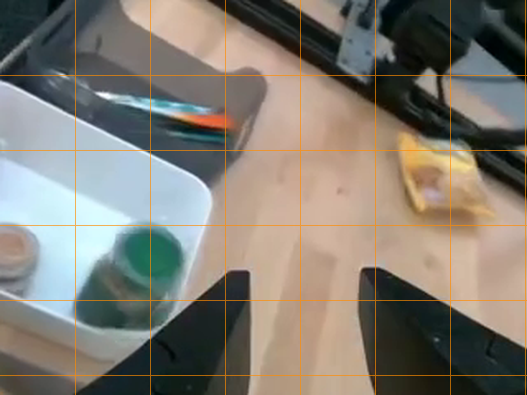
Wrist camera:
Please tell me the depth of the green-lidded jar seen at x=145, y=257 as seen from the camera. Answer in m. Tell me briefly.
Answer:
Maybe 0.325 metres.
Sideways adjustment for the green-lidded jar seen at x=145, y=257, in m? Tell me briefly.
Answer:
Something like 0.075 metres to the left.
